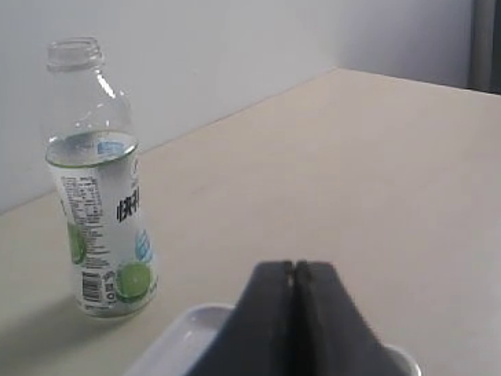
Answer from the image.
Give me the longest visible dimension of the bottle.
8.8 inches
What would you say the width of the bottle is?
2.4 inches
What's the depth to the label?
20.9 inches
